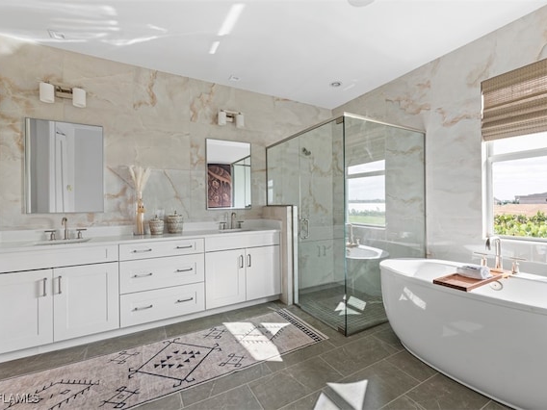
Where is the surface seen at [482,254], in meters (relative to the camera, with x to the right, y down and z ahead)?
(1.94, 0.46, 2.39)

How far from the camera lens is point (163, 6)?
2161 mm

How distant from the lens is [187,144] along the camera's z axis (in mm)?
3304

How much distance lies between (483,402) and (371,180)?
6.18ft

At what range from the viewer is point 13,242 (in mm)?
2500

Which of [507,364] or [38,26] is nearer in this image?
[507,364]

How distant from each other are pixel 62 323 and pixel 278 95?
11.7 ft

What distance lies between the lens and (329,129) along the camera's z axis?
8.91ft

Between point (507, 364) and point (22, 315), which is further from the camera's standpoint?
point (22, 315)

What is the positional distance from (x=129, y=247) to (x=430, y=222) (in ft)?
10.2

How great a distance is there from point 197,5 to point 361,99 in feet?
8.26

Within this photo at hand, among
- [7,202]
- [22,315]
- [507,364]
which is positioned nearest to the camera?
[507,364]

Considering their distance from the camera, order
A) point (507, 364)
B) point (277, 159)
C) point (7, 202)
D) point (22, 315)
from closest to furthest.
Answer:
point (507, 364) < point (22, 315) < point (7, 202) < point (277, 159)

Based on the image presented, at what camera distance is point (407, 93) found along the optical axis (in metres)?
3.16

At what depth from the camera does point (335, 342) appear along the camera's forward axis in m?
2.30

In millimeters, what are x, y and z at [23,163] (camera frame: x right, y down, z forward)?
(-2388, -402, 2602)

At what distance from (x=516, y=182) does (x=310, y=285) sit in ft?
7.58

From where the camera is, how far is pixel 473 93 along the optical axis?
253 centimetres

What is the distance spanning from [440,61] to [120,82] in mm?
3509

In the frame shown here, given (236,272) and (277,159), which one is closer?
(236,272)

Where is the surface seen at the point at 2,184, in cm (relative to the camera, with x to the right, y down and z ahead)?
(-250, -19, 252)

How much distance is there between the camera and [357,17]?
2250mm

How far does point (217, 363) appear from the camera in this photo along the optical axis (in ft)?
6.69
